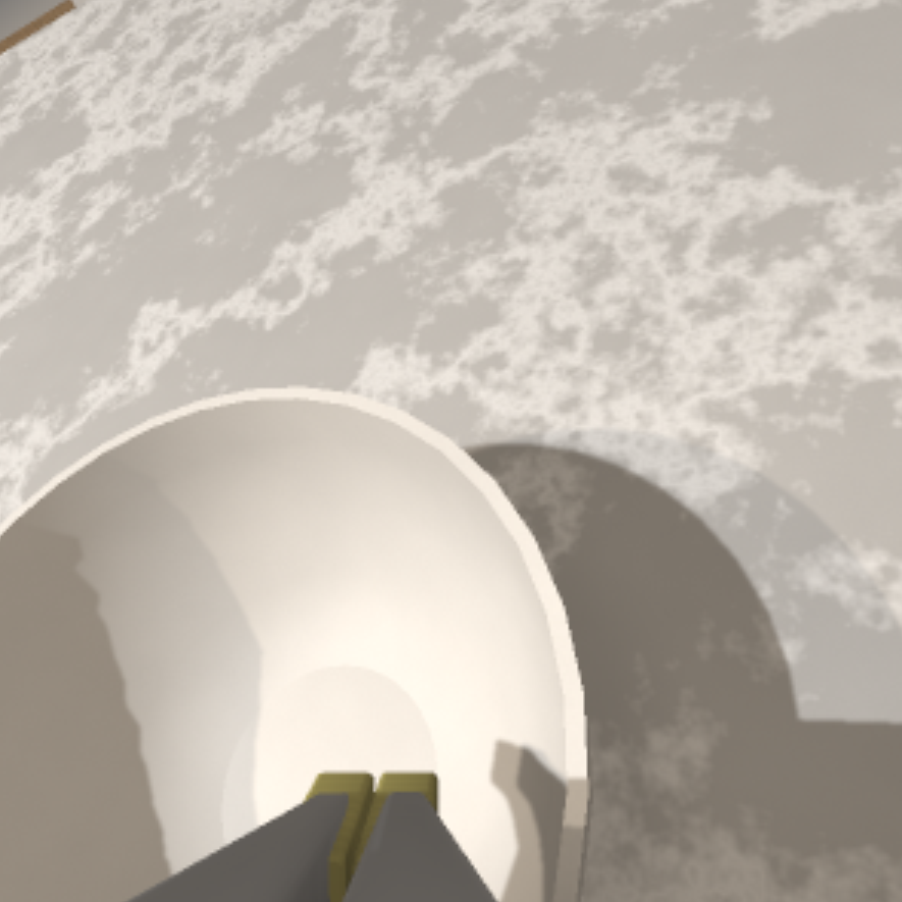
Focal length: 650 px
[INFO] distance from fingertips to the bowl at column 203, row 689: 9.1 cm
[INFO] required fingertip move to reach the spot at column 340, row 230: left 3.8 cm, up 16.4 cm, forward 17.1 cm
